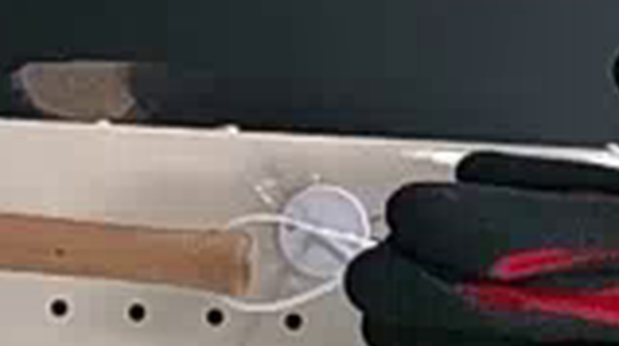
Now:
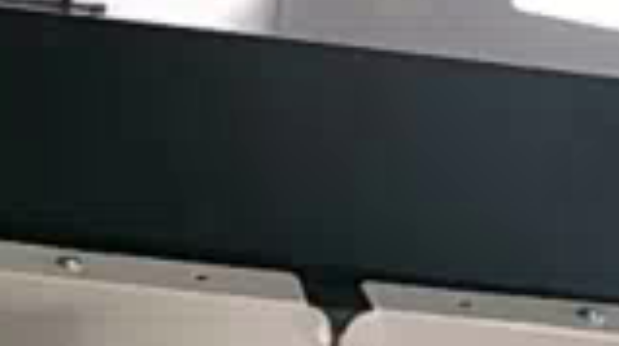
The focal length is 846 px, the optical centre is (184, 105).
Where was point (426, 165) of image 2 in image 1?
out of view
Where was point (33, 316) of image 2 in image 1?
out of view
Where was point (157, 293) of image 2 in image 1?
out of view
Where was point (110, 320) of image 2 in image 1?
out of view
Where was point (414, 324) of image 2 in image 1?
out of view
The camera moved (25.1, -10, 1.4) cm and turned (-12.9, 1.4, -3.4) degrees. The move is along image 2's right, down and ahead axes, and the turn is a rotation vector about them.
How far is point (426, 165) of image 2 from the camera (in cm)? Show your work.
In image 1: out of view, so can't triangulate
Depth ≈ 33.2 cm
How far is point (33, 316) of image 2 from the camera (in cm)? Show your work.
In image 1: out of view, so can't triangulate
Depth ≈ 30.4 cm
